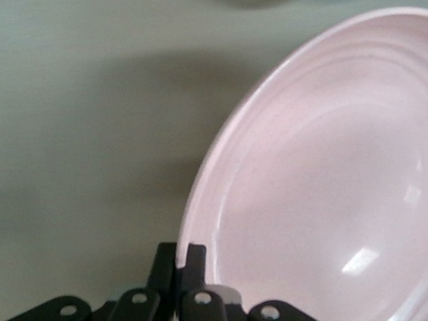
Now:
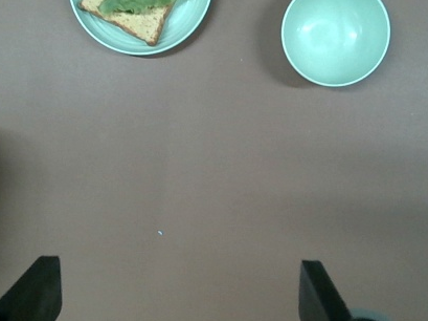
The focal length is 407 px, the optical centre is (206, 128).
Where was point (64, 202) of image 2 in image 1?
out of view
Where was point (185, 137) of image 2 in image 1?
[62, 146]
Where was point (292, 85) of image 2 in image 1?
[248, 5]
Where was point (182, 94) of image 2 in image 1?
[34, 61]
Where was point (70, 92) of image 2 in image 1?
out of view
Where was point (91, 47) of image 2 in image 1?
out of view
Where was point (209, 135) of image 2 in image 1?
[109, 132]
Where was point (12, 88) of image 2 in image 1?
out of view
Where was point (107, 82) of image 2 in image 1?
out of view
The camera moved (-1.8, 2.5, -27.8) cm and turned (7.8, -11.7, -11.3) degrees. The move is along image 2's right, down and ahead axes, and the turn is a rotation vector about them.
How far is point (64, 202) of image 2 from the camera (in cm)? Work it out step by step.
In image 1: out of view, so can't triangulate
Depth ≈ 59.2 cm
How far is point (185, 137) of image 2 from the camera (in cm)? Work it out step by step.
In image 1: (62, 146)
Lens distortion: small
Corrected for the turn = (62, 146) rotated by (-7.8, 11.7, 11.3) degrees = (143, 180)
Parallax in y = 180 − 137 = 43 px
Pixels from centre = 180 − 128 = 52 px
Depth = (focal length × move down − pixels from centre × move ahead) ÷ parallax = (407 × 2.5 − 52 × (-27.8)) ÷ 43 = (1017.5 − (-1445.6)) ÷ 43 = 2463.1 ÷ 43 = 57.3 cm
